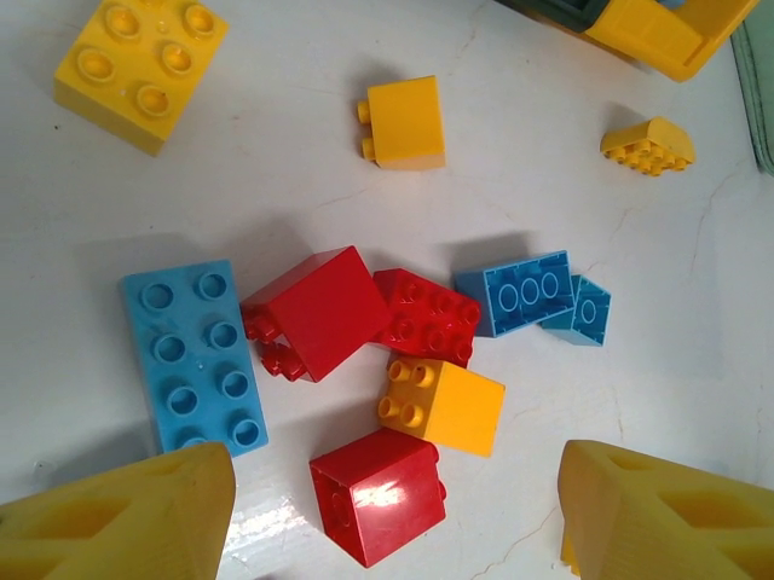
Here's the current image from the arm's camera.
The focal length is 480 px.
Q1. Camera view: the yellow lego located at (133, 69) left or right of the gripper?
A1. Left.

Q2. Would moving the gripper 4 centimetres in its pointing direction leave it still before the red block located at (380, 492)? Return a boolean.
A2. True

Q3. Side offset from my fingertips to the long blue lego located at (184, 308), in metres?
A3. Left by 0.064 metres.

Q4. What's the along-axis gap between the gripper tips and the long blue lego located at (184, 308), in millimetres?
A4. 58 millimetres.

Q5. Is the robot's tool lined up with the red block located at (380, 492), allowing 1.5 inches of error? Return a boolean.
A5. False

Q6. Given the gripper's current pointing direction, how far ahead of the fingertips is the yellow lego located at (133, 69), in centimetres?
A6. 8.4 centimetres.

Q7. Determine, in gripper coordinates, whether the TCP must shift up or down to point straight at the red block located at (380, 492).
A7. Down.

